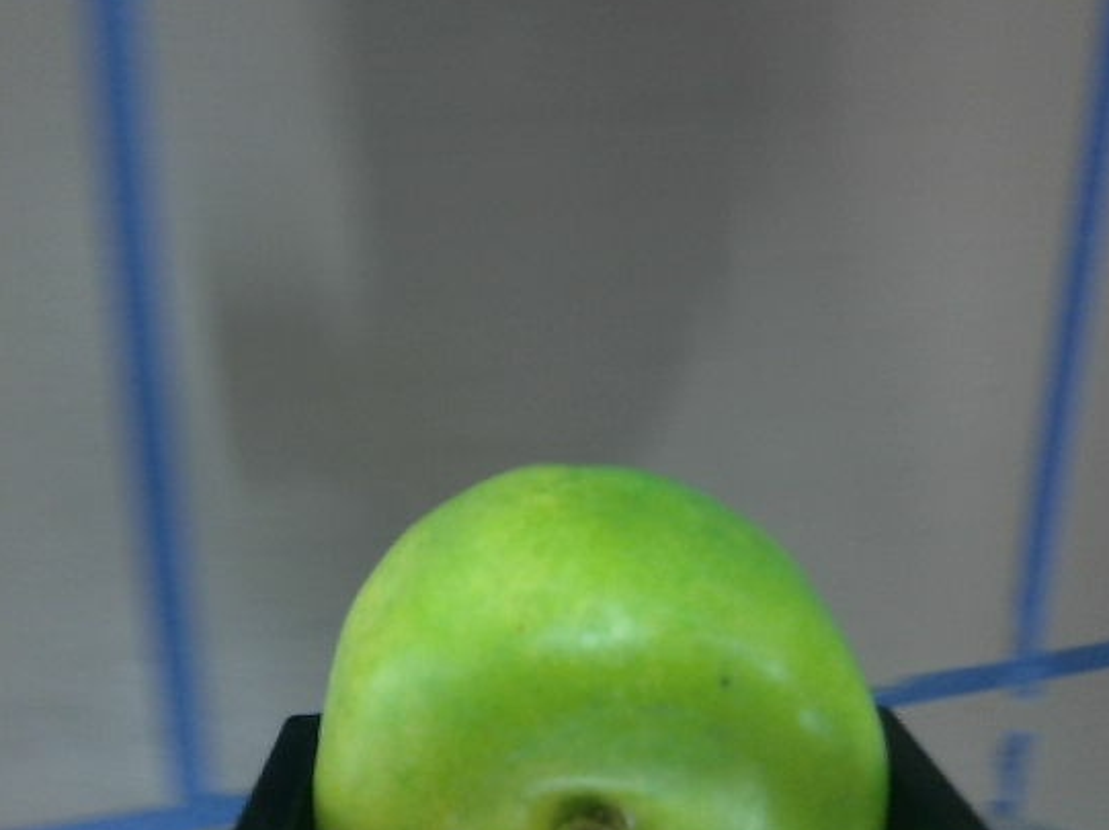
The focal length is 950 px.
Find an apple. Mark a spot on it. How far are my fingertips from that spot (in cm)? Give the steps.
Where the fingertips would meet: pixel (583, 742), depth ≈ 16.0 cm
Apple: pixel (593, 685), depth ≈ 11.9 cm
Ahead = object depth - fingertip depth = 11.9 - 16.0 = -4.1 cm
Right of the fingertips ≈ -0.2 cm
Down from the fingertips ≈ -2.2 cm
Total distance = √(ahead² + right² + down²) = √((-4.1)² + (-0.2)² + (-2.2)²) = 4.7 cm
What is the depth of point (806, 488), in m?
0.264
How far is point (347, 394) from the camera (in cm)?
23.1
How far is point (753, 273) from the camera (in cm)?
24.4
